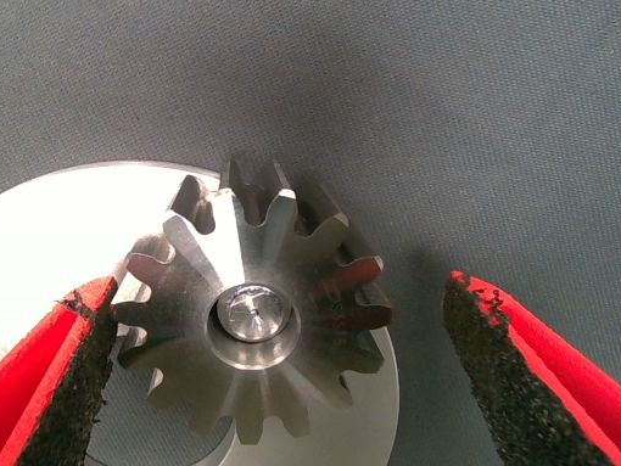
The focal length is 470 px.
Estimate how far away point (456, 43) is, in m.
0.109
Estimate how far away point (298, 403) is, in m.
0.083
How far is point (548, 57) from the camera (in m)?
0.111
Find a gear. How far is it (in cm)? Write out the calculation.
Pixel: (266, 304)
Edge pixels: (184, 400), (335, 205)
Apparent size = √((335 - 184)² + (400 - 205)²) = 247 px
Real size ≈ 4.3 cm
Depth = focal length × real size / apparent size = 470 × 4.3 / 247 = 8.2 cm
